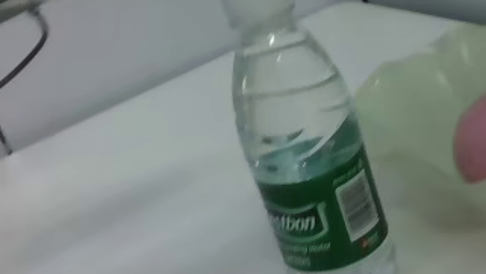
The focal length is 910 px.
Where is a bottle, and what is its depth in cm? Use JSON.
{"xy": [299, 130], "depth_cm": 43.4}
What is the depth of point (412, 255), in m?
0.506
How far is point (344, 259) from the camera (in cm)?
45.9
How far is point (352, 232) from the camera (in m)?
0.454
